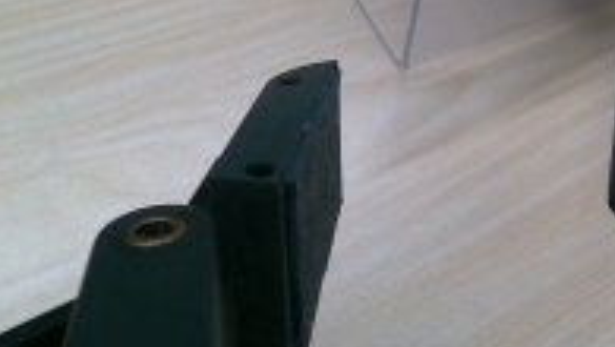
Input: Tell me how far into the scene the spot at pixel column 395, row 279 sits, measured from the camera.
Output: 18.8 cm
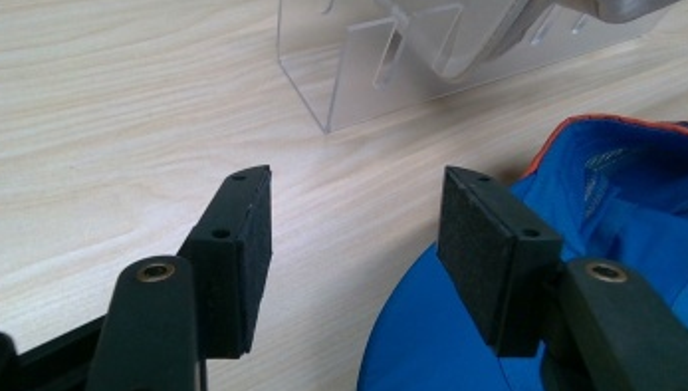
Input: Tell me how far into the scene the spot at pixel column 159, row 32 sits, measured from the camera.
Output: 25.9 cm
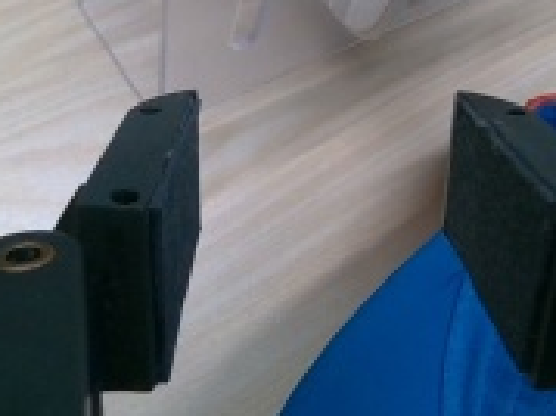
Input: Tell me how far into the scene the spot at pixel column 35, row 113 sits, measured from the camera.
Output: 21.3 cm
